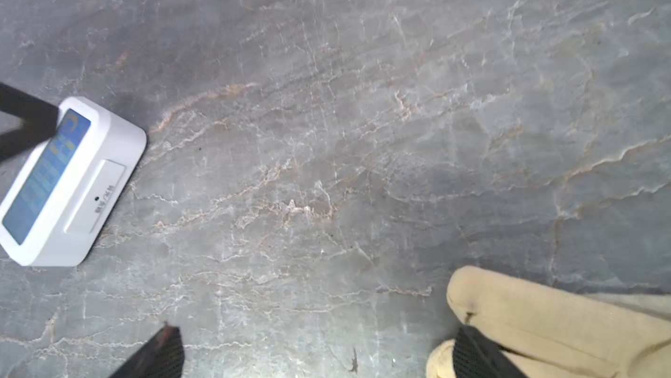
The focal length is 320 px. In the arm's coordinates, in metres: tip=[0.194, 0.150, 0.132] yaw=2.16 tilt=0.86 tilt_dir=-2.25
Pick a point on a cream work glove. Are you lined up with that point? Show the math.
Cream work glove: pixel (570, 357)
Spot straight below the gripper: (378, 316)
Gap right in the image ≈ 0.097 m
Gap up in the image ≈ -0.013 m
Image right, in the arm's axes = (cos(yaw), sin(yaw)) = (cos(2.16), sin(2.16)) = (-0.556, 0.831)
Image up, in the arm's axes = (-sin(yaw), cos(yaw)) = (-0.831, -0.556)
Move = gap right · image right + gap up · image up = 0.097 · (-0.556, 0.831) + (-0.013) · (-0.831, -0.556) = (-0.043, 0.088) m
Target = tip + move = (0.194, 0.150) + (-0.043, 0.088) = (0.151, 0.238) m
Length of the move = √((-0.043)² + 0.088²) = 0.098 m
Lined up (within 0.02 m)? 0.098 ≥ 0.02, so no
